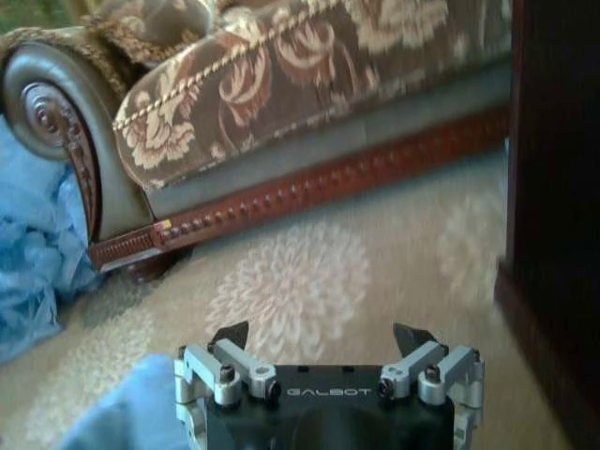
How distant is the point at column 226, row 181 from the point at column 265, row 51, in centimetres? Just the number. 31.5
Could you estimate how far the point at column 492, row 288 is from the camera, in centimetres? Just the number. 59.7
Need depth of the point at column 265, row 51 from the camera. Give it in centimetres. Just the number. 68.8
